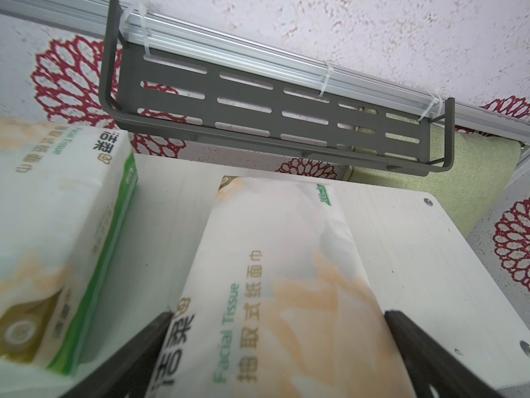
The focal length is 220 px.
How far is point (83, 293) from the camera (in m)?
0.11
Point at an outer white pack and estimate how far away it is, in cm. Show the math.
Pixel: (60, 176)
Edge pixels: (60, 125), (60, 373)
Apparent size = 373 - 125 = 248 px
True size ~ 12.6 cm
Depth = focal length * true size / apparent size = 220 * 12.6 / 248 = 11.2 cm
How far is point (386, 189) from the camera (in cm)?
28.4
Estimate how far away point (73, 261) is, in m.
0.10
